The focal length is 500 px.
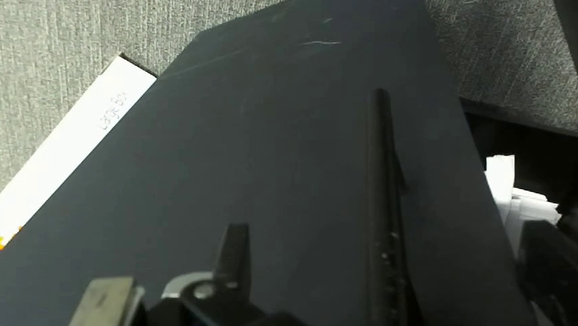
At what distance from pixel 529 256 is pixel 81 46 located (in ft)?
2.874

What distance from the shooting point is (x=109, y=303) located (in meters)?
0.105

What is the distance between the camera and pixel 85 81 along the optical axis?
0.913 m

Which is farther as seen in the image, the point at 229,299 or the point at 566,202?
the point at 566,202

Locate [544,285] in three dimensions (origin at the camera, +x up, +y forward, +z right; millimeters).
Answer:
(-36, 143, 75)

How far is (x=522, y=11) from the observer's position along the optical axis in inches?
28.86

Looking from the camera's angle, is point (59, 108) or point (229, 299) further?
point (59, 108)

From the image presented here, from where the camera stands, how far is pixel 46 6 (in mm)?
854

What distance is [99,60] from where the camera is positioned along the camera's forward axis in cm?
88.6

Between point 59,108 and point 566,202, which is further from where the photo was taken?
point 59,108

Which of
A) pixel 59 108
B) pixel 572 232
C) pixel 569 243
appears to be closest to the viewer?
pixel 569 243

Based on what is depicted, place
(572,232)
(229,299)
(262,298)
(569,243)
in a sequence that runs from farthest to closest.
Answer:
(572,232)
(262,298)
(569,243)
(229,299)

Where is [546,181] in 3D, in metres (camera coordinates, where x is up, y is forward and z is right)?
(-0.027, 0.718, 0.377)

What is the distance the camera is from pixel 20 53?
2.974 feet

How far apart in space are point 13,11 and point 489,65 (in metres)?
0.791

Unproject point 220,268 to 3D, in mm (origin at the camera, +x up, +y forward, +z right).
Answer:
(-27, 126, -17)

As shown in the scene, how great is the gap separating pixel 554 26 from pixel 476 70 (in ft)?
0.401

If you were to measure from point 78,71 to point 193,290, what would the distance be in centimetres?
88.7

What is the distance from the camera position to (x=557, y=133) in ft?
2.243

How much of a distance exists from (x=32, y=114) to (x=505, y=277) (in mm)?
993

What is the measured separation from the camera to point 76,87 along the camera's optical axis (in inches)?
36.34

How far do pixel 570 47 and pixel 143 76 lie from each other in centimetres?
65.6

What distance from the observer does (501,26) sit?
2.456 ft
